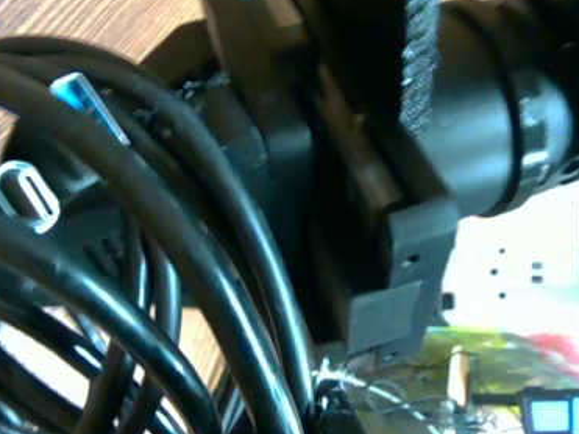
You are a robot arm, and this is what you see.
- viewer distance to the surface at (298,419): 7 centimetres
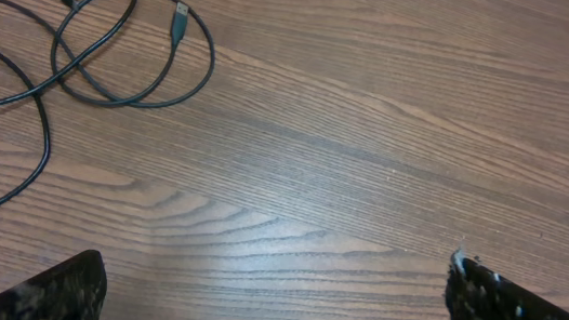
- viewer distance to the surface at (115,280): 29 centimetres
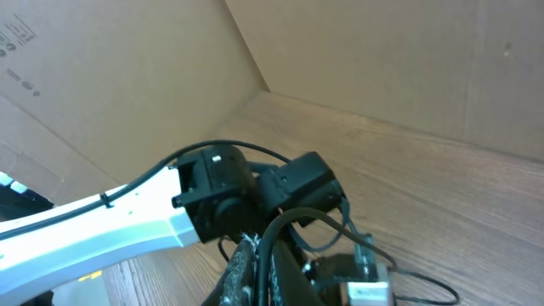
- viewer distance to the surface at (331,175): 28 centimetres
